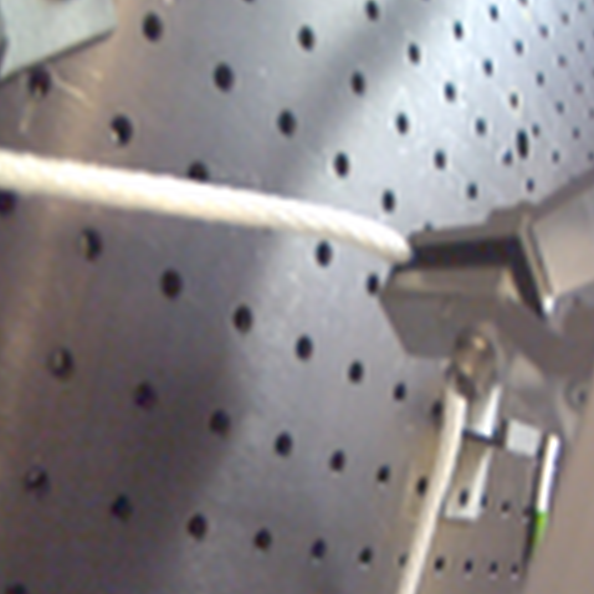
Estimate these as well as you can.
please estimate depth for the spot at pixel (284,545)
About 169 mm.
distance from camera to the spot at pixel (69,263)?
About 127 mm.
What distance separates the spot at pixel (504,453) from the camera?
About 247 mm.
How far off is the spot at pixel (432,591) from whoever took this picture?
About 217 mm.
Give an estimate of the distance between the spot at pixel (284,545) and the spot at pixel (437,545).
About 84 mm.
